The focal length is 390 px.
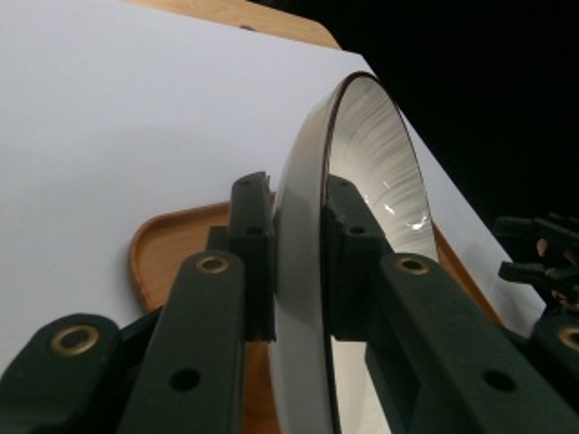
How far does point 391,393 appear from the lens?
74 millimetres

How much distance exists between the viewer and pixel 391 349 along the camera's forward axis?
7.4cm

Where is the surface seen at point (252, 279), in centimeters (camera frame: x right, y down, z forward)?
(-0.8, 1.4, 8.6)

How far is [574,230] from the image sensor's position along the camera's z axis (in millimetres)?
472

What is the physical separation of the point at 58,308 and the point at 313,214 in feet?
0.49

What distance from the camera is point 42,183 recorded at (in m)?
0.21

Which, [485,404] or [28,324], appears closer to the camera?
[485,404]

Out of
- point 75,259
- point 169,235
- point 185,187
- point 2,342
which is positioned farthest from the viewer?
point 185,187

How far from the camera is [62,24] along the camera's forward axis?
0.29 meters

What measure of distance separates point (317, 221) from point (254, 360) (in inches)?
6.65

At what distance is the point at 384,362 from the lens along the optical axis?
7.7cm

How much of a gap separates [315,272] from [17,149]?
0.21 meters

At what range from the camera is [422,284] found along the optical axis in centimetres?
7.3

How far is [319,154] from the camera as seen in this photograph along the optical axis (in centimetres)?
10.3

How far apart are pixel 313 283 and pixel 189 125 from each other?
26.1cm

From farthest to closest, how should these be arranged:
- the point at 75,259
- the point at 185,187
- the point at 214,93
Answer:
the point at 214,93
the point at 185,187
the point at 75,259

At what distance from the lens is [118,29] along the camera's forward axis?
0.33m

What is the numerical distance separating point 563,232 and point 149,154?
464 mm

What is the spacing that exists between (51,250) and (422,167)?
554 mm

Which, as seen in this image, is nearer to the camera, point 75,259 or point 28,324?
point 28,324

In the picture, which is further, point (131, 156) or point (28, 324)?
point (131, 156)

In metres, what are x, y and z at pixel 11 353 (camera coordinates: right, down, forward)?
(-0.119, 0.059, 0.159)

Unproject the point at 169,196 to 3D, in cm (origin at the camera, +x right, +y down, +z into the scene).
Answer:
(-8.2, -1.4, 26.3)
